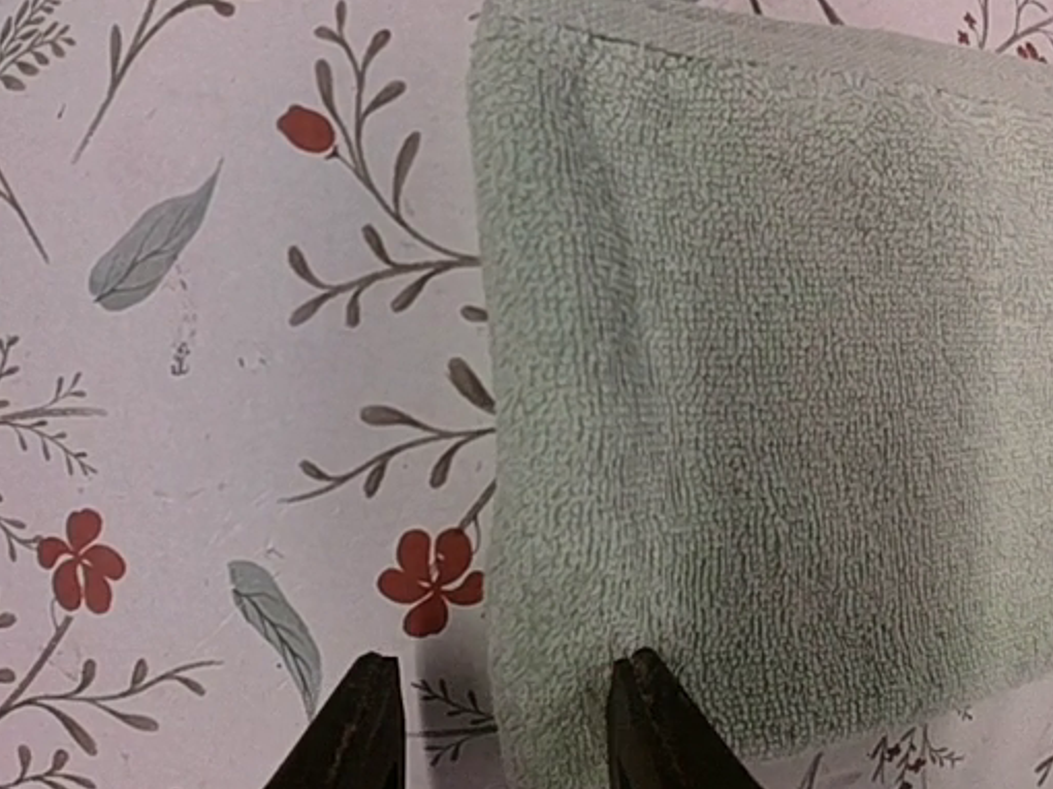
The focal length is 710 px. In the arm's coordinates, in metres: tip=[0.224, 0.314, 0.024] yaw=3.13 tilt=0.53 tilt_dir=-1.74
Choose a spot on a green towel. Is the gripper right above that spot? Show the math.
Green towel: pixel (820, 286)
Spot straight below the gripper: (503, 672)
Gap right in the image ≈ 0.056 m
Gap up in the image ≈ 0.059 m
Image right, in the arm's axes = (cos(yaw), sin(yaw)) = (cos(3.13), sin(3.13)) = (-1.000, 0.012)
Image up, in the arm's axes = (-sin(yaw), cos(yaw)) = (-0.012, -1.000)
Move = gap right · image right + gap up · image up = 0.056 · (-1.000, 0.012) + 0.059 · (-0.012, -1.000) = (-0.057, -0.058) m
New position = tip + move = (0.224, 0.314) + (-0.057, -0.058) = (0.167, 0.256) m
Distance to move = √((-0.057)² + (-0.058)²) = 0.081 m
Lined up (within 0.02 m)? 0.081 ≥ 0.02, so no
